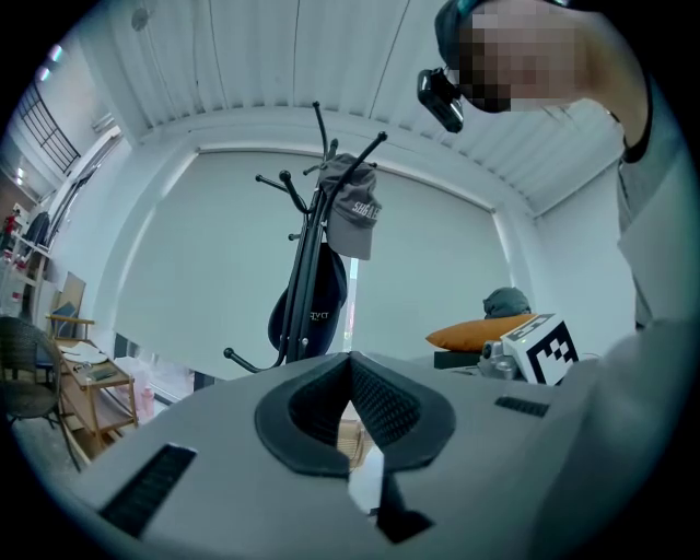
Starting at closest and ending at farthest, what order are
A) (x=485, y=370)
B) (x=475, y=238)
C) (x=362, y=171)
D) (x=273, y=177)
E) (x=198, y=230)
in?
(x=485, y=370) < (x=362, y=171) < (x=198, y=230) < (x=273, y=177) < (x=475, y=238)

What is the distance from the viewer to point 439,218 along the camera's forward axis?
134.7cm

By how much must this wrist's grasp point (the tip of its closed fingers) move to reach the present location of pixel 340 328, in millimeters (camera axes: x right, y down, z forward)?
(-57, 241, 804)

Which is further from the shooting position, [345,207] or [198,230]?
[198,230]

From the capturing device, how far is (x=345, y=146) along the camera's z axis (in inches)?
48.96

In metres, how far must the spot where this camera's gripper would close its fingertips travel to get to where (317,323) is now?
0.248

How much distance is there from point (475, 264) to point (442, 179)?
2.993 feet

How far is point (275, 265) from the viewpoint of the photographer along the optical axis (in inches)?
37.15

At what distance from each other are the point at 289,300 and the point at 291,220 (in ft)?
2.957

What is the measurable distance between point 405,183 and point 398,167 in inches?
6.43

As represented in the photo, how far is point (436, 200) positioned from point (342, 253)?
5.023 ft

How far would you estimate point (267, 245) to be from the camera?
0.969 m

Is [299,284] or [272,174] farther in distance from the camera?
[272,174]

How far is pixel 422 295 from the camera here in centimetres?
107.8

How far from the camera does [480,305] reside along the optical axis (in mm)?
1163

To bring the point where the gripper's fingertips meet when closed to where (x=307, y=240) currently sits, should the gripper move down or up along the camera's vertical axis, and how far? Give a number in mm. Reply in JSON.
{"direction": "up", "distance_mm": 133}

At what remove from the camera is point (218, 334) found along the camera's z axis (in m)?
0.762

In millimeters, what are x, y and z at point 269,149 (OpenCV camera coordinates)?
(-726, -1167, 1196)

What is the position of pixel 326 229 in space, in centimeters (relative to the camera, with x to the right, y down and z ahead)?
(-5.3, -11.2, 37.4)

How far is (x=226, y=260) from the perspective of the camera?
888mm

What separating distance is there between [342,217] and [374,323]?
74.6cm

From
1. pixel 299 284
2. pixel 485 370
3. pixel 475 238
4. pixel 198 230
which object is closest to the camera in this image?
pixel 485 370

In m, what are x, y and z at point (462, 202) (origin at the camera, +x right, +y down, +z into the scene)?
(1.229, -0.811, 1.508)

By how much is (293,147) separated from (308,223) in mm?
1414

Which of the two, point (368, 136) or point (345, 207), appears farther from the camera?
point (368, 136)

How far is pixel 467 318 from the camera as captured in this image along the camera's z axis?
3.602 feet

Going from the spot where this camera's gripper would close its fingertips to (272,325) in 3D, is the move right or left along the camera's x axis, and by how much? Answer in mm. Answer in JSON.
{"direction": "left", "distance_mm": 159}
